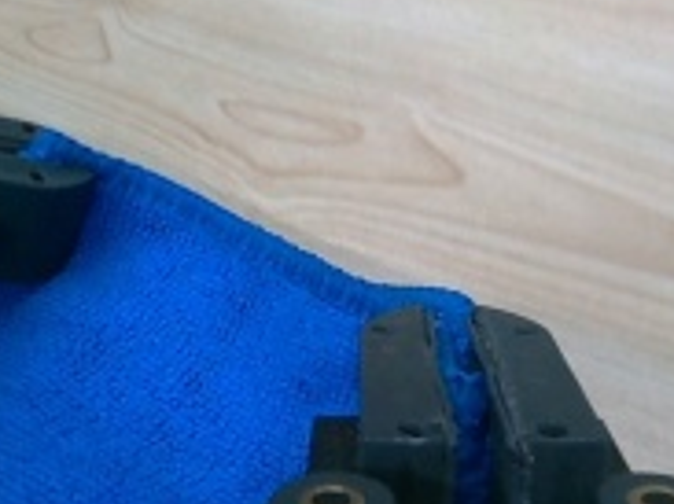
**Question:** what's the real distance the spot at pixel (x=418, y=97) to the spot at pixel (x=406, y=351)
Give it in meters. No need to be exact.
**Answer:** 0.10

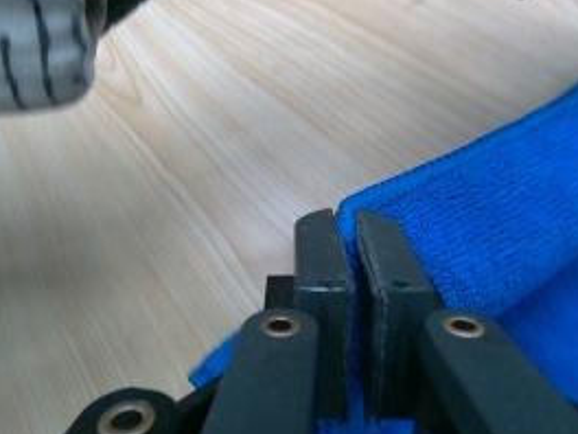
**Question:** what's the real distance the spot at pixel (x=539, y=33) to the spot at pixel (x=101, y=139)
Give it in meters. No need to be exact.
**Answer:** 0.24

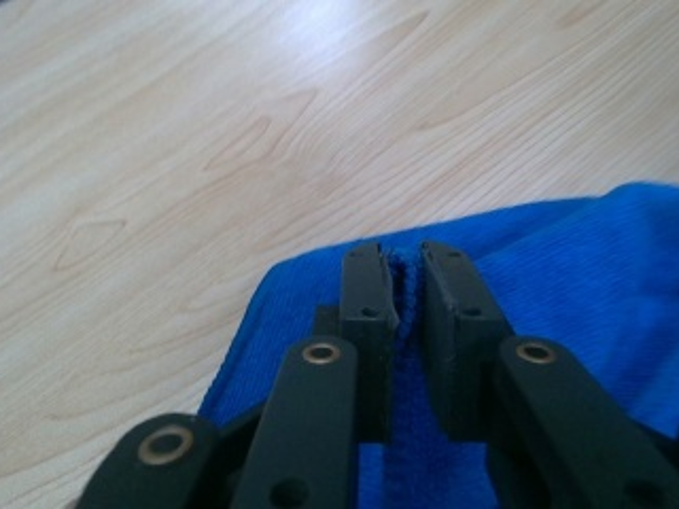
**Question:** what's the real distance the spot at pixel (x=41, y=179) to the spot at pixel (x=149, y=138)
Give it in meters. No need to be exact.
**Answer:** 0.05

